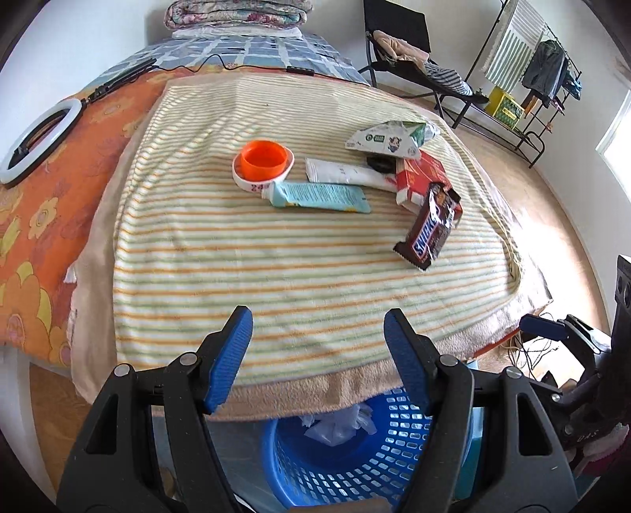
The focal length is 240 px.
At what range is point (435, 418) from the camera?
51mm

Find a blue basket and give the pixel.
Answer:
(347,462)

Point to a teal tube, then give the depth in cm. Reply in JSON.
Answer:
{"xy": [319, 195], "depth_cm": 22.7}

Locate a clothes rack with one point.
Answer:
(569,57)

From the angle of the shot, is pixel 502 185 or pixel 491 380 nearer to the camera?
pixel 491 380

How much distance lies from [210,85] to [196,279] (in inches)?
14.08

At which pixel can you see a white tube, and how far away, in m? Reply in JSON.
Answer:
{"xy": [347, 173], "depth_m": 0.249}

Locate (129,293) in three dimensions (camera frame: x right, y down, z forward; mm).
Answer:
(-140, 34, 141)

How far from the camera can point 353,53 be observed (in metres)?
1.332

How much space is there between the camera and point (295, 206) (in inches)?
8.79

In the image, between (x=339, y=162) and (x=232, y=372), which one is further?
(x=339, y=162)

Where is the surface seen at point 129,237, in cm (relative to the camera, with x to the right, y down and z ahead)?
(-15.9, -0.9, 16.1)

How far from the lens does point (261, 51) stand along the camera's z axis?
64.1cm

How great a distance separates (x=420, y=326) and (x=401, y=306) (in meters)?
0.026

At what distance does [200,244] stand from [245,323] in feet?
0.342

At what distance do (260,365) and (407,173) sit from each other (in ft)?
0.783

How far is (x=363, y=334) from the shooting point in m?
0.179

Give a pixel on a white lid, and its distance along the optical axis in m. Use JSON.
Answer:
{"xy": [246, 184], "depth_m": 0.214}

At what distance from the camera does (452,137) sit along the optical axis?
1.576ft

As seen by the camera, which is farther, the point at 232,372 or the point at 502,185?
the point at 502,185

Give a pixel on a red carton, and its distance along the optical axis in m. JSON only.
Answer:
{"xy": [420, 175], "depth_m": 0.255}

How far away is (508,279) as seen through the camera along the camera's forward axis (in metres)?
0.267

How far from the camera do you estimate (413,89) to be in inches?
60.02
